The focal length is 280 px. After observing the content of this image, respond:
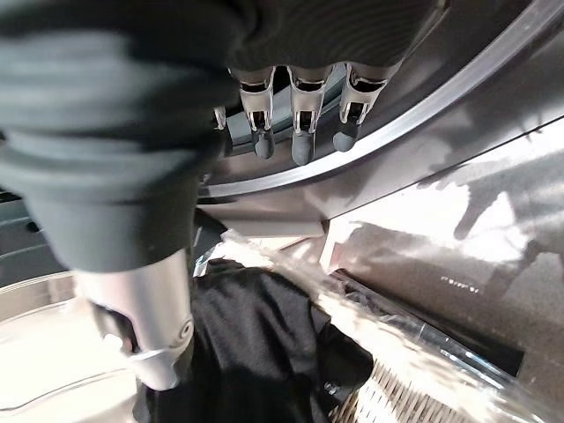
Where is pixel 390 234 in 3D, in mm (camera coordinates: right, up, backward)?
(233, -19, -533)

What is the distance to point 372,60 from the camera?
0.078 m

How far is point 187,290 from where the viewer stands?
3.32 inches

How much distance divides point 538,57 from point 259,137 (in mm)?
246

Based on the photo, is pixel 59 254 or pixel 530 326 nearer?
pixel 59 254

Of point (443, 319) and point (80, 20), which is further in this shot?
point (443, 319)

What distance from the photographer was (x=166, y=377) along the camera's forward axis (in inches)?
3.55

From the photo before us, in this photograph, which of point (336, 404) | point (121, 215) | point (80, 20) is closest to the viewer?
point (80, 20)

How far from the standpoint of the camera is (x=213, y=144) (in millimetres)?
67

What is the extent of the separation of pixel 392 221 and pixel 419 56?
34.8cm

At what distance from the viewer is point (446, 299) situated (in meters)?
0.453

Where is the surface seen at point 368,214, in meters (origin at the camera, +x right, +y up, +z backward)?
(0.207, 0.022, -0.576)

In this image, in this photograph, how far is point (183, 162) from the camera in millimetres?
62

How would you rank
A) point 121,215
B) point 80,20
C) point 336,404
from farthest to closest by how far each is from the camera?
point 336,404
point 121,215
point 80,20

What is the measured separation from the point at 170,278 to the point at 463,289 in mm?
495

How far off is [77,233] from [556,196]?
514mm

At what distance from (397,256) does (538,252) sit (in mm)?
195

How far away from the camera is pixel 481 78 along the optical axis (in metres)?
0.243

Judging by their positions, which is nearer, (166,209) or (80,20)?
(80,20)

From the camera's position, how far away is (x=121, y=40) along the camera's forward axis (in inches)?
1.73

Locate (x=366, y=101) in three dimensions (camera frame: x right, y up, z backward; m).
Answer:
(0.049, 0.062, -0.139)

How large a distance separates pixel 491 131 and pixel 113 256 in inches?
17.62

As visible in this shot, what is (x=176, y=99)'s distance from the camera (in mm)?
54
